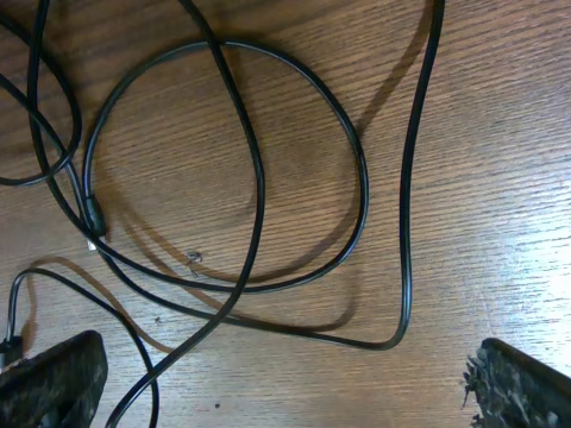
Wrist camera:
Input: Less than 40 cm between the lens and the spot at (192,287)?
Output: Yes.
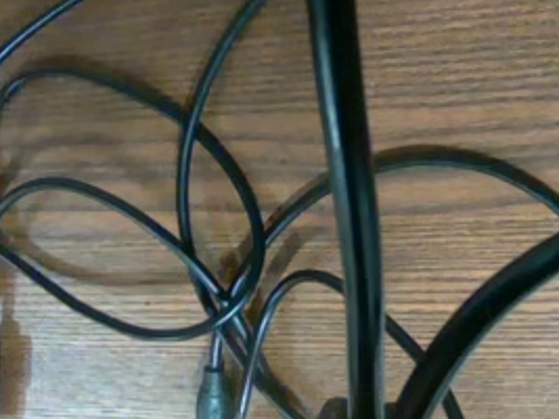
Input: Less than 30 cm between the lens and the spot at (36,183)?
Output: Yes.
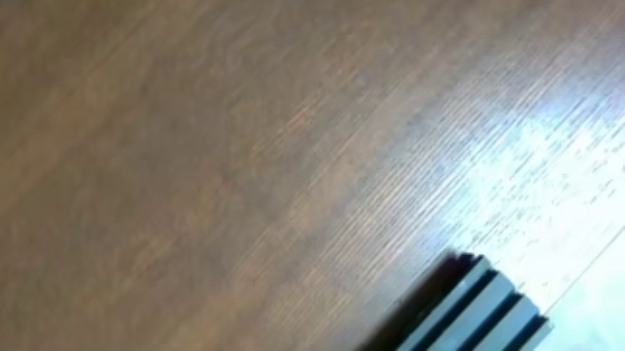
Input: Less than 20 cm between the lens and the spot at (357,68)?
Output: No.
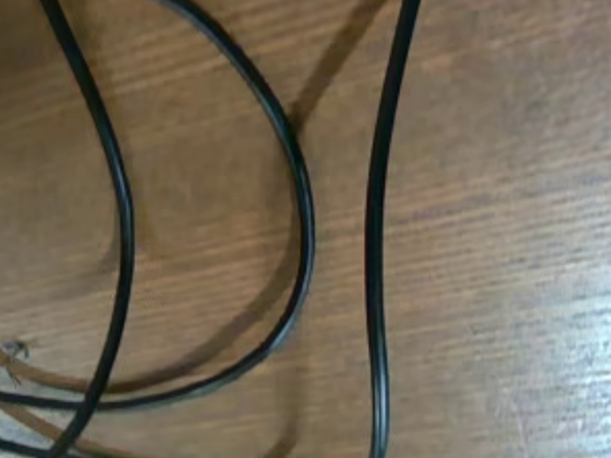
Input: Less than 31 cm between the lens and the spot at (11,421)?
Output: Yes.
